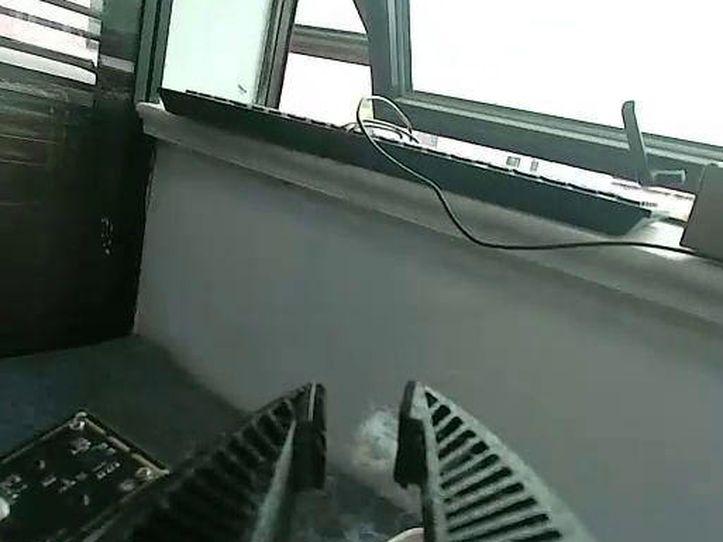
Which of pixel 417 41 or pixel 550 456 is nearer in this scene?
pixel 550 456

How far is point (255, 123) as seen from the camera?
53.0 cm

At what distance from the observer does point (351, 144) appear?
1.550 ft

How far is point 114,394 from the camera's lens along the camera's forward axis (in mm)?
629

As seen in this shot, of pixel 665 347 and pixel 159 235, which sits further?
pixel 159 235

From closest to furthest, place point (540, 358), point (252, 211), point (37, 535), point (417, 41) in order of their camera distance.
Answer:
point (37, 535) → point (540, 358) → point (252, 211) → point (417, 41)

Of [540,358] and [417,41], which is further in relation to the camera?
[417,41]

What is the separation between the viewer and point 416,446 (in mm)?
109

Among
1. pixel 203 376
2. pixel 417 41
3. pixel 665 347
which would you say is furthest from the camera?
pixel 417 41

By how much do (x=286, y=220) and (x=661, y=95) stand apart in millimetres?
437

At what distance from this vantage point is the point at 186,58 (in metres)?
0.678

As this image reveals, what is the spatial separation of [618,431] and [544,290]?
0.336 feet

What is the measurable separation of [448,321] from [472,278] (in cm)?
4.1

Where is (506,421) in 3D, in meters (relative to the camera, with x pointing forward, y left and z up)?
(0.463, -0.106, -0.110)

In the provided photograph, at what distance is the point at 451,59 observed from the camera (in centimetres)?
84.8

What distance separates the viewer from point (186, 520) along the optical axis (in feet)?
0.290

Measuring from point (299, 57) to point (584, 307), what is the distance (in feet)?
3.031

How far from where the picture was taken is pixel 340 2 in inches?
43.72

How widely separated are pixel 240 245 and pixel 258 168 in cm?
9.6

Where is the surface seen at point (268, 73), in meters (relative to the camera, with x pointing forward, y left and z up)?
(0.779, 0.113, 0.240)

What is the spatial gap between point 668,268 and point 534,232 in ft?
0.261

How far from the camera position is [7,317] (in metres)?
0.641

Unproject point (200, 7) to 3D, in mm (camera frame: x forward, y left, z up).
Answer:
(678, 169, 278)
